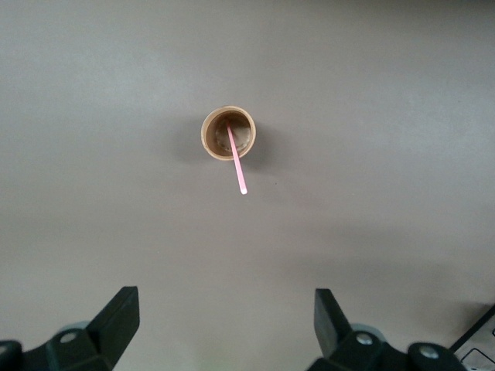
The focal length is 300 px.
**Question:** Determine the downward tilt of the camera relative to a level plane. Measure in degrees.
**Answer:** 81

